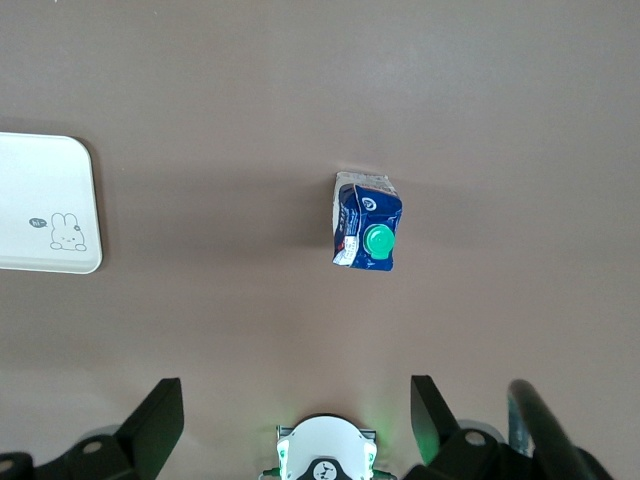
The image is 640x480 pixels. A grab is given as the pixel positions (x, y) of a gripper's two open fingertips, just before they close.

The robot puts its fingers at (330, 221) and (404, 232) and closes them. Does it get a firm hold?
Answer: Yes

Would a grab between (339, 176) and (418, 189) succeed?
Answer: No

